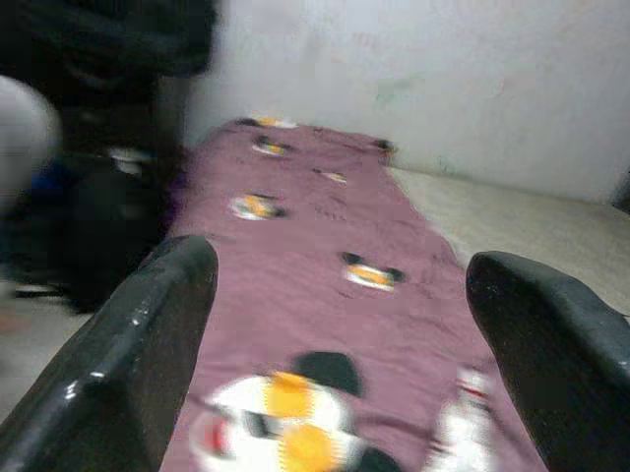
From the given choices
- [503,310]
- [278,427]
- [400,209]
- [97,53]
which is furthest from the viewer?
[400,209]

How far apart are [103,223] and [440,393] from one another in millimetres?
829

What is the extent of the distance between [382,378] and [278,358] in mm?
150

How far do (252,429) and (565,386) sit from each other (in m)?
0.453

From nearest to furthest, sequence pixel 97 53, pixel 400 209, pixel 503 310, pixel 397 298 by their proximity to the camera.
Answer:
pixel 503 310 < pixel 397 298 < pixel 97 53 < pixel 400 209

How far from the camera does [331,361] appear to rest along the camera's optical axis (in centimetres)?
57.8

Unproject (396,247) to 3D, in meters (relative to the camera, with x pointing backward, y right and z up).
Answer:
(-0.927, 0.181, -0.028)

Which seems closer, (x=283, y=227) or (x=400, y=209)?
(x=283, y=227)

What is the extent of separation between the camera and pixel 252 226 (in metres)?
0.878

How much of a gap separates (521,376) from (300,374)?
0.496 metres

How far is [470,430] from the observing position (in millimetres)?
472

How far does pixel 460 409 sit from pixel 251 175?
779 millimetres

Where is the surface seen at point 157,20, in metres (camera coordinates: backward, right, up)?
(-0.907, -0.361, 0.488)

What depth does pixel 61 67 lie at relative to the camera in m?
0.931

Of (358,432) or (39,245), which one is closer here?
(358,432)

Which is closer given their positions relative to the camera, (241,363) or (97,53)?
(241,363)

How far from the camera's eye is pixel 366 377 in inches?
22.26

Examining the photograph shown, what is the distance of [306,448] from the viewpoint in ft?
1.460

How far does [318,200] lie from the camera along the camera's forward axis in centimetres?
105.0

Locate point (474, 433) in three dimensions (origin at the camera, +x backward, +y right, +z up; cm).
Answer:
(-46.5, 18.3, -23.1)

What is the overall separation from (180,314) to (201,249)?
2.1 centimetres

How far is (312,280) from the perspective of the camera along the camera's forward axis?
2.459 ft

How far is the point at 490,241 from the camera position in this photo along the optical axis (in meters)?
1.136
